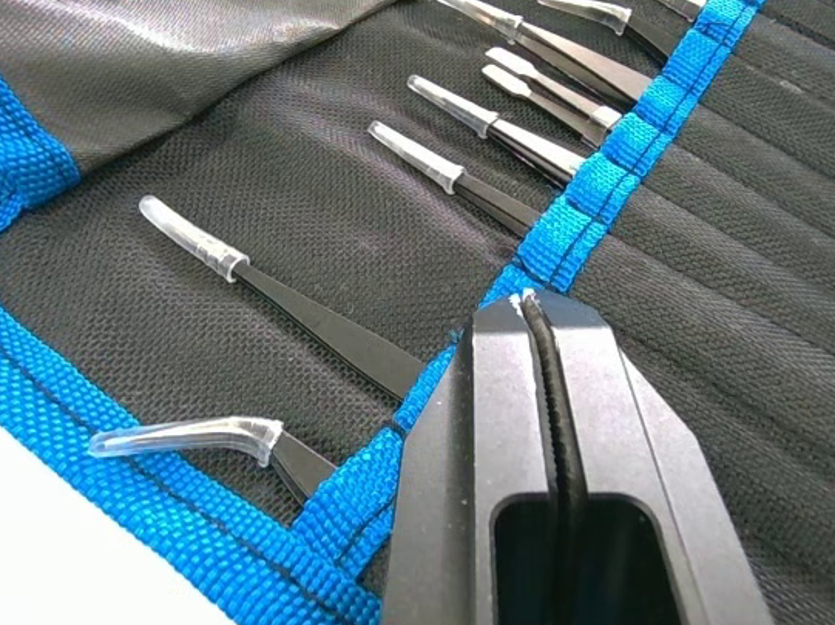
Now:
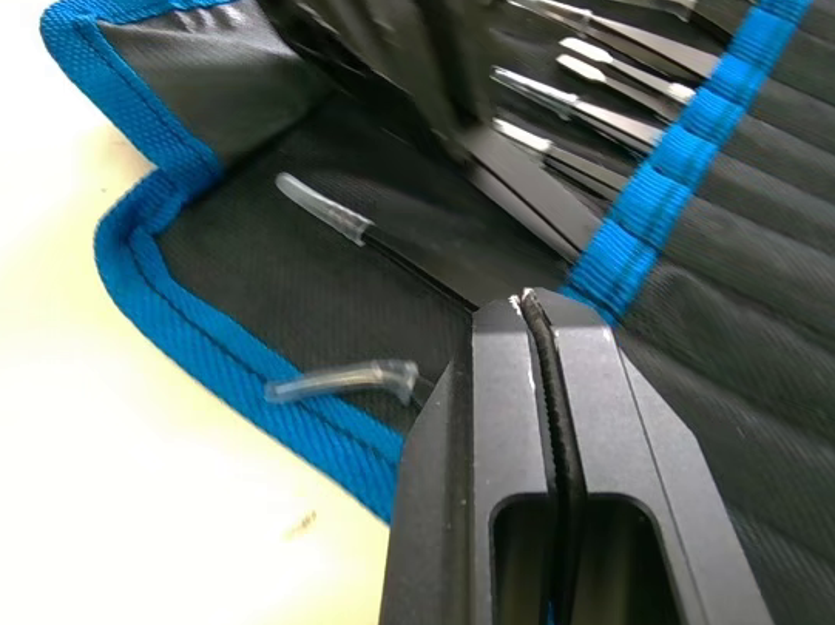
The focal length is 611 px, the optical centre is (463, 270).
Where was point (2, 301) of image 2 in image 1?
out of view
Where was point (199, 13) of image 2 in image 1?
out of view
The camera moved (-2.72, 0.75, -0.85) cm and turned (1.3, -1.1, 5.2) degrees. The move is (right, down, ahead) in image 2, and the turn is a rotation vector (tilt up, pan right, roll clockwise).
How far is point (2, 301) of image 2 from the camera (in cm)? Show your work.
Same point in image 1: out of view, so can't triangulate
Estimated depth ≈ 11.2 cm
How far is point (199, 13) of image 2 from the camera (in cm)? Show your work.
Same point in image 1: out of view, so can't triangulate
Estimated depth ≈ 14.9 cm
